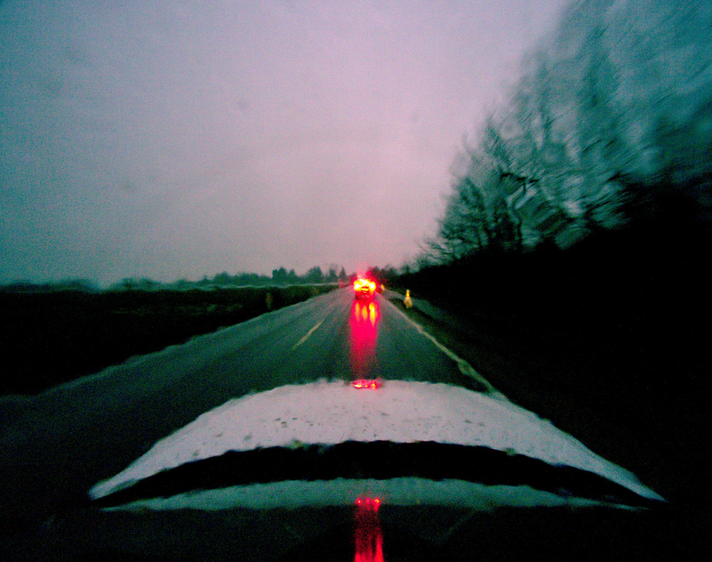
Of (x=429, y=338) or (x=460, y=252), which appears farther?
(x=460, y=252)

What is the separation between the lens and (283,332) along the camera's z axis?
8.18 meters

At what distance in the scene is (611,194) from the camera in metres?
9.04

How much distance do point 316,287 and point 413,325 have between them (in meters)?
27.1

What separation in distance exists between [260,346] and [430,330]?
4902 mm

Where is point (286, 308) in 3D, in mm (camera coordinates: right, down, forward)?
(-4792, 1840, 17143)

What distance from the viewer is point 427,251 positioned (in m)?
31.4

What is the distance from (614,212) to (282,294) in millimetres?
26802

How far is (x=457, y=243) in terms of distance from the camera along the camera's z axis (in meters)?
20.8

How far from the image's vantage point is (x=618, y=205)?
8.89 meters

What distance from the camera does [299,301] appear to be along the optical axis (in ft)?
77.0

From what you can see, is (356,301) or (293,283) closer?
(356,301)

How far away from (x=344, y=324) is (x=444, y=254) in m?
24.6

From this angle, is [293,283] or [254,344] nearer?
[254,344]

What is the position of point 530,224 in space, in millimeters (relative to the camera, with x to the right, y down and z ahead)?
(8774, -2819, 13792)

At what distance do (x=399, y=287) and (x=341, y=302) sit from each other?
508 cm

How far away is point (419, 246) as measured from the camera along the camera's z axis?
31.6 meters

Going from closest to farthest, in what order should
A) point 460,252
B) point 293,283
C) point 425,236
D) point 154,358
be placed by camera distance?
point 154,358, point 460,252, point 425,236, point 293,283

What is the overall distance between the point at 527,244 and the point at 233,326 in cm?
1416

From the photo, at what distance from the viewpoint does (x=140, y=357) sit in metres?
6.52

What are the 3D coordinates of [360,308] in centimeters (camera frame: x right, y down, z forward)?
(-7, 244, 2262)

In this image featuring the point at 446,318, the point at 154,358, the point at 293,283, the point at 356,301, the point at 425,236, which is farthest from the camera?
the point at 293,283

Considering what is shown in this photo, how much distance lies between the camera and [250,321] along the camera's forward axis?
11.6 m
